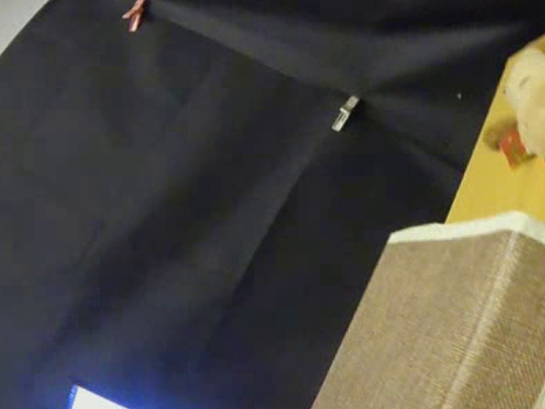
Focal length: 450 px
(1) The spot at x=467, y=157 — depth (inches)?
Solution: 40.9 inches
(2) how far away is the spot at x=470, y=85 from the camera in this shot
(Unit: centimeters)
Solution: 94.4 centimeters
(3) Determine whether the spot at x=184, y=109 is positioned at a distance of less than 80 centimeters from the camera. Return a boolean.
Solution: False
